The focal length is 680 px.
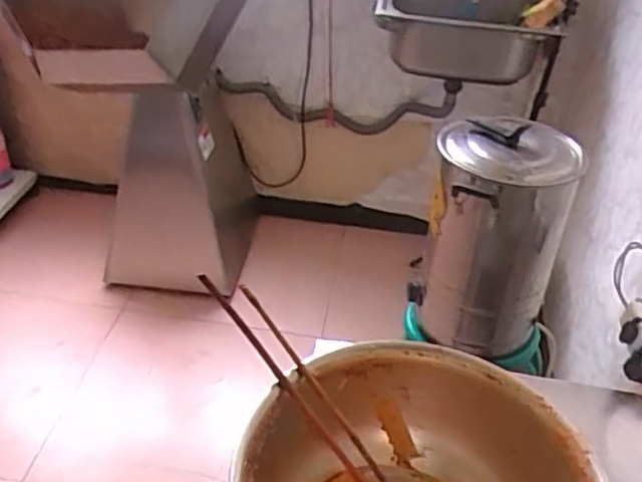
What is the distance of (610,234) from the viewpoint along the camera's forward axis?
1.50m

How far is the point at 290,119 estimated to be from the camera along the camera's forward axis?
7.557ft

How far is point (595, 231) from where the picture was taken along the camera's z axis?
5.321 feet

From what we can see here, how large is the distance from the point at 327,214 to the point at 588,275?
1.11m

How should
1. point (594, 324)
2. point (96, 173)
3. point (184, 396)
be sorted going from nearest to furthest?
point (594, 324)
point (184, 396)
point (96, 173)

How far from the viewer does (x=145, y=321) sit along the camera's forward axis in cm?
206.6

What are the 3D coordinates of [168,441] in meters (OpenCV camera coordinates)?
(-0.411, 0.538, 1.818)

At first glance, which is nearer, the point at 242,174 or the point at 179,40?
the point at 179,40

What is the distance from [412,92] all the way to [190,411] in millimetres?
1191

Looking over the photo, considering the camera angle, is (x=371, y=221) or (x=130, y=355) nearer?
(x=130, y=355)

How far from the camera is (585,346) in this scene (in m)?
1.66

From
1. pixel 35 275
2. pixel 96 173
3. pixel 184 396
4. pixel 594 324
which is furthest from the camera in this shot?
pixel 96 173

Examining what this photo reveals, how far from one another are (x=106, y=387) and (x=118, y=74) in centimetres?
94.1

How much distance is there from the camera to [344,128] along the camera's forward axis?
2.33 m

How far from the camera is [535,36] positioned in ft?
5.45

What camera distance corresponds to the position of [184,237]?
2221mm

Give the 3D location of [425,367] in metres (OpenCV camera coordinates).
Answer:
(0.134, 0.161, 0.864)

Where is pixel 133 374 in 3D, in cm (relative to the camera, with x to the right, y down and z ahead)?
(-54.3, 38.6, 196.1)

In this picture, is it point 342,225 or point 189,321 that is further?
point 342,225

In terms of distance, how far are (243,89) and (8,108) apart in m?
0.80

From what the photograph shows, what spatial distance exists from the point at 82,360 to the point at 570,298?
136.3 centimetres

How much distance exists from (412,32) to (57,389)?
1358 mm

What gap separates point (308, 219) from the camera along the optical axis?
2.52m
